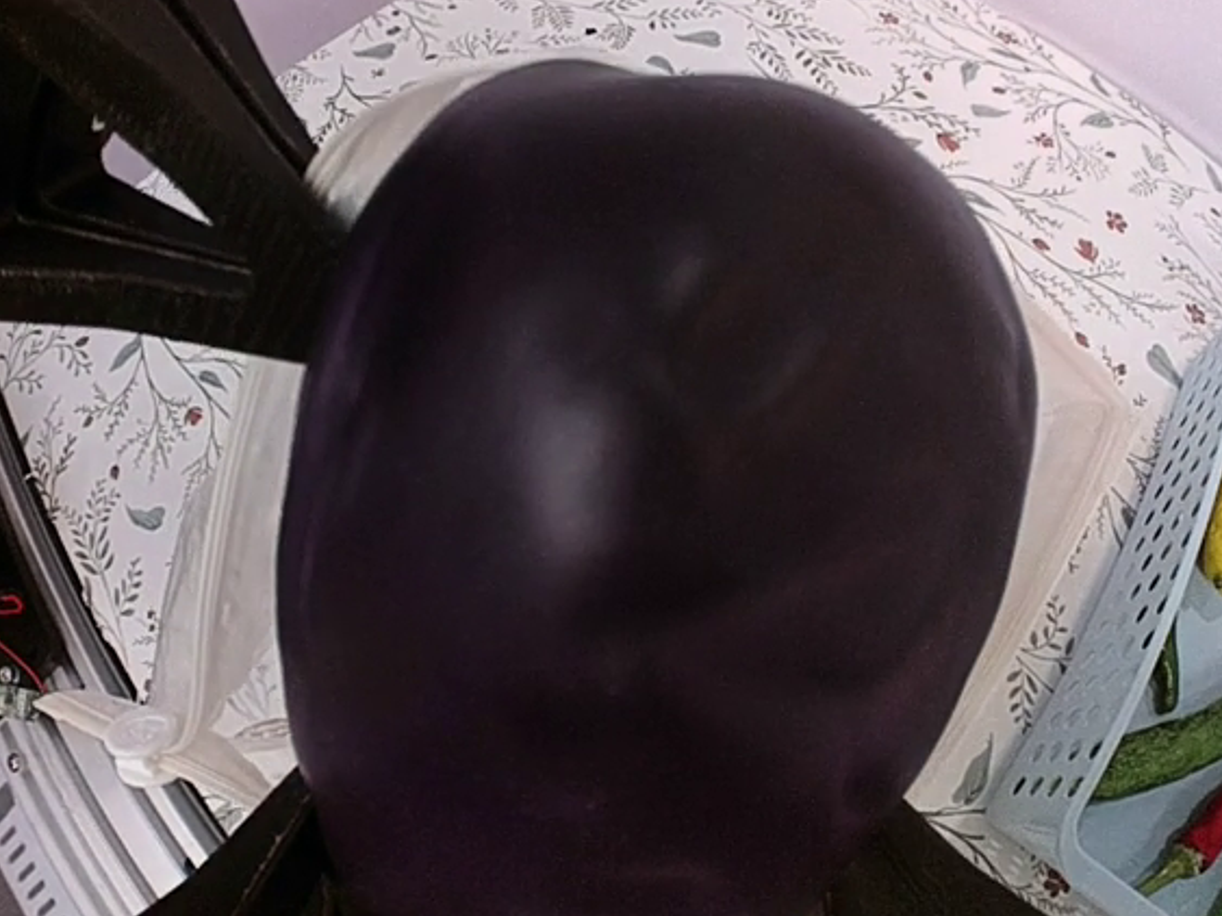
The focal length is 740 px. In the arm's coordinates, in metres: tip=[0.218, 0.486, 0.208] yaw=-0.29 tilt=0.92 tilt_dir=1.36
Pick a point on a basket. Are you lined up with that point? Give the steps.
Basket: at (1108, 845)
Spot straight below the gripper: (577, 780)
Error right in the picture ≈ 0.209 m
Error up in the picture ≈ -0.069 m
Picture right, in the arm's axes = (cos(yaw), sin(yaw)) = (cos(-0.29), sin(-0.29)) = (0.958, -0.286)
Picture up, in the arm's axes = (-sin(yaw), cos(yaw)) = (0.286, 0.958)
Move = error right × picture right + error up × picture up = 0.209 × (0.958, -0.286) + (-0.069) × (0.286, 0.958) = (0.180, -0.126) m
Target = tip + move = (0.218, 0.486) + (0.180, -0.126) = (0.398, 0.360) m
Distance to move = √(0.180² + (-0.126)²) = 0.220 m
Lined up (within 0.02 m)? 0.220 ≥ 0.02, so no
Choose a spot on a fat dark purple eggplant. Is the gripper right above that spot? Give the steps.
Fat dark purple eggplant: at (663, 443)
Spot straight below the gripper: (577, 780)
Error right in the picture ≈ 0.013 m
Error up in the picture ≈ 0.026 m
Picture right, in the arm's axes = (cos(yaw), sin(yaw)) = (cos(-0.29), sin(-0.29)) = (0.958, -0.286)
Picture up, in the arm's axes = (-sin(yaw), cos(yaw)) = (0.286, 0.958)
Move = error right × picture right + error up × picture up = 0.013 × (0.958, -0.286) + 0.026 × (0.286, 0.958) = (0.020, 0.021) m
Target = tip + move = (0.218, 0.486) + (0.020, 0.021) = (0.238, 0.507) m
Distance to move = √(0.020² + 0.021²) = 0.029 m
Lined up (within 0.02 m)? 0.029 ≥ 0.02, so no
